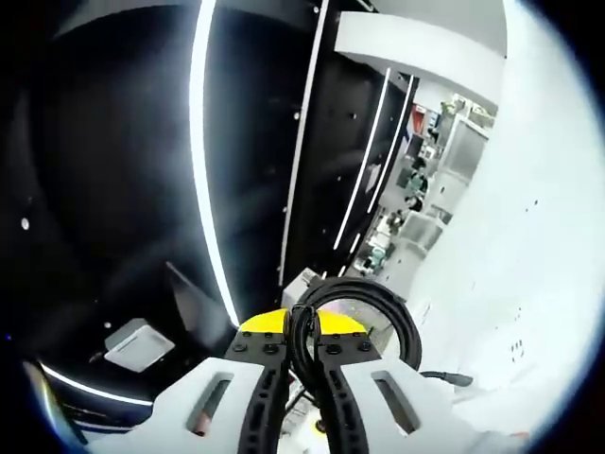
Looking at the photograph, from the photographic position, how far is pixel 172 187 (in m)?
1.649

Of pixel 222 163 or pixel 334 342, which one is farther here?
pixel 222 163

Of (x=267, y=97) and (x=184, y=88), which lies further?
(x=267, y=97)

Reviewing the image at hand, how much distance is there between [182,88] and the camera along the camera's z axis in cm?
123.1

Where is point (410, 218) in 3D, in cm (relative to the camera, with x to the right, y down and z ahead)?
(128.1, -8.5, 211.2)

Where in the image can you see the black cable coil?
[364, 306]

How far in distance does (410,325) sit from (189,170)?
208.8 centimetres

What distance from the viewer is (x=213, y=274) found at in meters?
2.514

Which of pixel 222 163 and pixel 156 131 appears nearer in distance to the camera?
pixel 156 131

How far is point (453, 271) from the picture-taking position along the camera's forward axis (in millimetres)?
466

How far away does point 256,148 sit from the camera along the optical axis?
2.287m

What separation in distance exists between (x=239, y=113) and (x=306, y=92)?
3.439ft

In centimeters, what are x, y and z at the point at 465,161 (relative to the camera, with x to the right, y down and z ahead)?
(116.7, -46.3, 101.4)

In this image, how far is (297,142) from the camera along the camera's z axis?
8.815 feet

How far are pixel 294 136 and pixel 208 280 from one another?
7.660 feet

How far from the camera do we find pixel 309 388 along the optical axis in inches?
2.89

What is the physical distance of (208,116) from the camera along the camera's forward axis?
1.610 metres

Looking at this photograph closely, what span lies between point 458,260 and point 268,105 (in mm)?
2389
